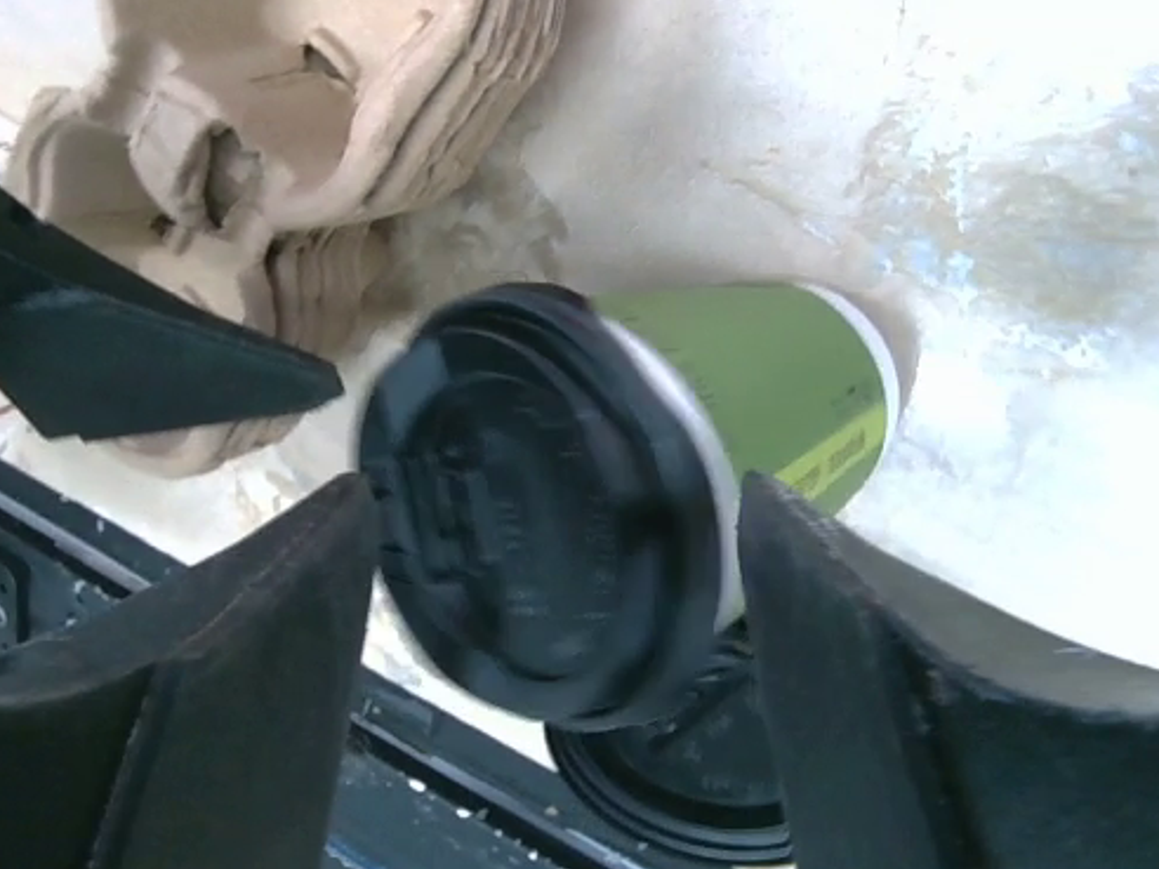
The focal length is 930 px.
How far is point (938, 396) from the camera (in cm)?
25.3
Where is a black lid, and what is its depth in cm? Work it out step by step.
Position in the image: (552, 556)
Edges: (495, 288), (588, 725)
Span in the image = √((588 - 495)² + (725 - 288)²) = 447 px
Real span ≈ 8.3 cm
Depth = focal length × real span / span in the image = 930 × 8.3 / 447 = 17.3 cm
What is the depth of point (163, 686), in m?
0.07
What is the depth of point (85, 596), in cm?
46.8
